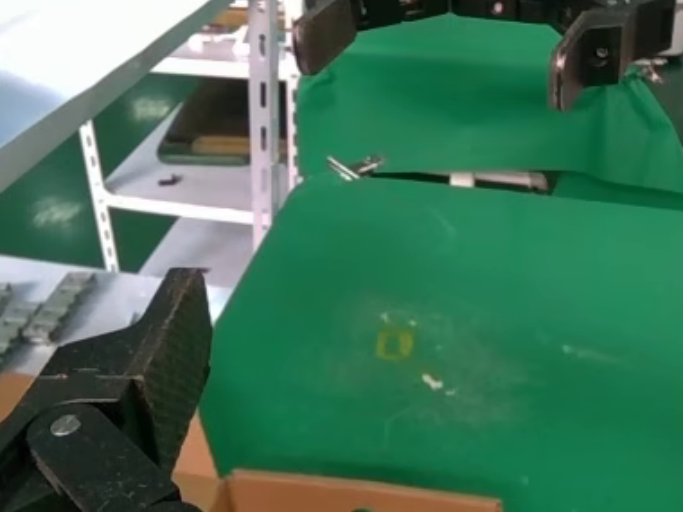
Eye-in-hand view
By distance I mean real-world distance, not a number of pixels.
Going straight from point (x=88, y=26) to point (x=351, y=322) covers 32.5 centimeters.
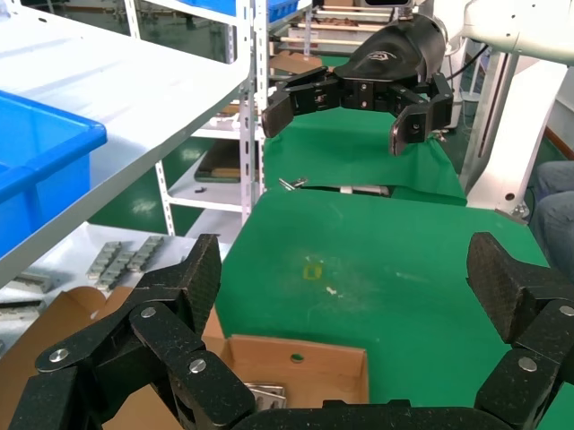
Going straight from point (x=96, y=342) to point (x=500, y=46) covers 60.3 centimeters.
